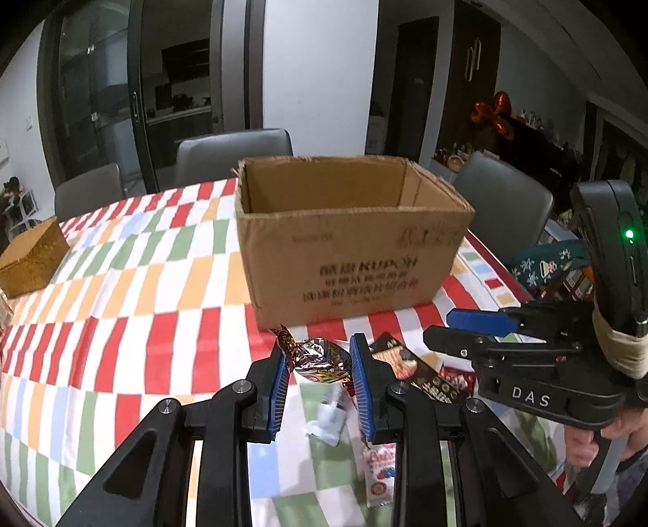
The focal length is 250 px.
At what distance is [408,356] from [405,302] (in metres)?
0.082

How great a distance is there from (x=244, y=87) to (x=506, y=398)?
5.059 ft

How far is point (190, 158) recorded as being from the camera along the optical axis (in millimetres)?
664

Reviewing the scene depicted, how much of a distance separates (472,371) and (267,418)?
257mm

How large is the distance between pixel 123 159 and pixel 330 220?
5.763 feet

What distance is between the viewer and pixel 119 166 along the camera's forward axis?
560 millimetres

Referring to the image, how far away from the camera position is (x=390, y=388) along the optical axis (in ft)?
0.253

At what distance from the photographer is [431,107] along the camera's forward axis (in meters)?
2.186

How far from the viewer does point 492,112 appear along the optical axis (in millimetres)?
1842

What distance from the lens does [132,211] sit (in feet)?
1.657

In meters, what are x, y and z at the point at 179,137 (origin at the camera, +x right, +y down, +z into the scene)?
(-1.904, -1.705, 2.653)

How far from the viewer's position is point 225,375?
234 millimetres

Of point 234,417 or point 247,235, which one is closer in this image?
point 234,417

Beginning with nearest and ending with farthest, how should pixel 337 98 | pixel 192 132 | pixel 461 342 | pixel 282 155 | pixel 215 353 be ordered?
pixel 461 342 → pixel 215 353 → pixel 282 155 → pixel 337 98 → pixel 192 132

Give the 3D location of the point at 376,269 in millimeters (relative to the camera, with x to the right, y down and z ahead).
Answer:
(52, 6, 249)

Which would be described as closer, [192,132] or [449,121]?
[449,121]

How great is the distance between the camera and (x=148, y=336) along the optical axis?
25.6cm
